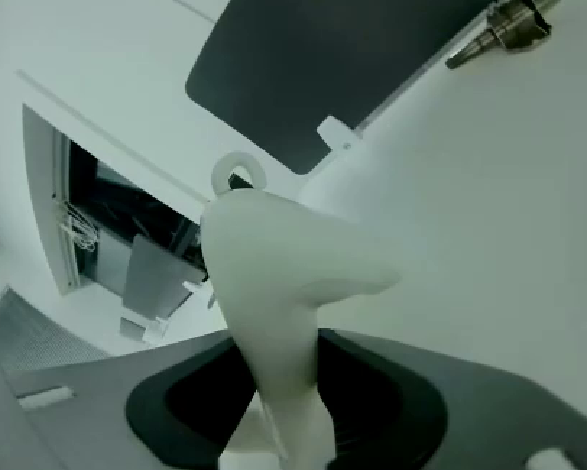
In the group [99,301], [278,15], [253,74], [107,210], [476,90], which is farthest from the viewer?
[99,301]

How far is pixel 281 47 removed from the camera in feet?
0.69

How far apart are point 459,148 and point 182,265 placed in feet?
2.12

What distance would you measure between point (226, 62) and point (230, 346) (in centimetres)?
31.3

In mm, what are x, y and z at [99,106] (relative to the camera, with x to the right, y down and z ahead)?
(-585, -374, 450)

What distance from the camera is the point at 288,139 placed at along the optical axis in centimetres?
30.5

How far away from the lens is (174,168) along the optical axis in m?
0.60

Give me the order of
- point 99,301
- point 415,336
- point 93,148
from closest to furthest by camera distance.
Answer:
point 415,336 < point 93,148 < point 99,301

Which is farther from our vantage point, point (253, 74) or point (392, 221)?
point (253, 74)

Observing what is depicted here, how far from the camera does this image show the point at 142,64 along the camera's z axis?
38.7cm

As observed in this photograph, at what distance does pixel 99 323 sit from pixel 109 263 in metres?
0.74

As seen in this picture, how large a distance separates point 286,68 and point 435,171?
218 millimetres

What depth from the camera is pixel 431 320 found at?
10.6 cm

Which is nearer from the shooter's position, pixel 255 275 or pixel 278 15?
pixel 255 275

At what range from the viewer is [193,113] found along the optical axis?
0.48 m

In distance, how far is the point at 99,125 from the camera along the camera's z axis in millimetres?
489

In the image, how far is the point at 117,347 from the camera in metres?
1.68

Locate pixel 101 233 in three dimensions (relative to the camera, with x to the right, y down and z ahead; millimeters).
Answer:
(-1229, 14, 1127)

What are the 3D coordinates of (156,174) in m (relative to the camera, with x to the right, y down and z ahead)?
(-0.428, -0.184, 0.595)

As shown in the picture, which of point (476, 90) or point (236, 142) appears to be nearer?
point (476, 90)

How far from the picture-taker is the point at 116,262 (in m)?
1.49

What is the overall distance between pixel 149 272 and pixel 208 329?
39.5 centimetres

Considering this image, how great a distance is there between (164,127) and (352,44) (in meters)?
0.54
